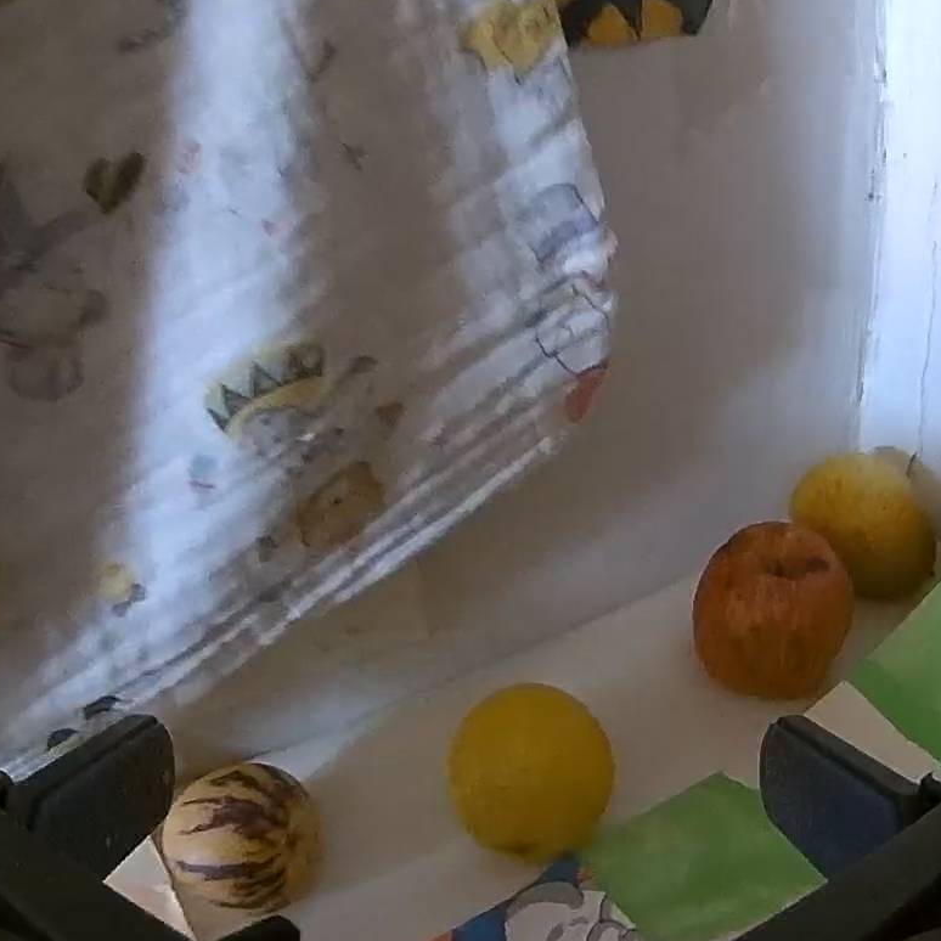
<question>Which is it for the printed white cloth located at 46,213 to reach the small round brown fruit located at 776,597: farther from the camera, or closer to it?</question>
<answer>farther</answer>
<question>Give the horizontal direction the small round brown fruit located at 776,597 has to move in to be centred in the image.</question>
<answer>left</answer>
<question>Fingers open to 14 centimeters. Is the plain yellow fruit located at 533,772 narrow enough for them? Answer yes or no.</question>
<answer>yes</answer>
